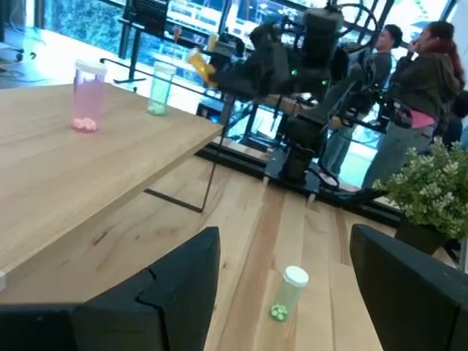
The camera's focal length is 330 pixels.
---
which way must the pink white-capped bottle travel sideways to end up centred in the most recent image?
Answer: right
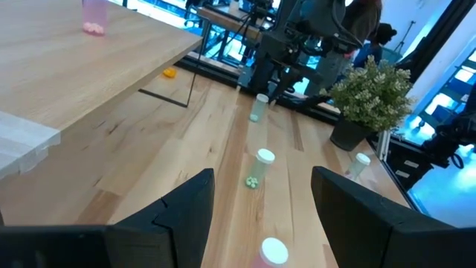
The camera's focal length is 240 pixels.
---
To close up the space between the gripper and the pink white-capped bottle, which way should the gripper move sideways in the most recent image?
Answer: left
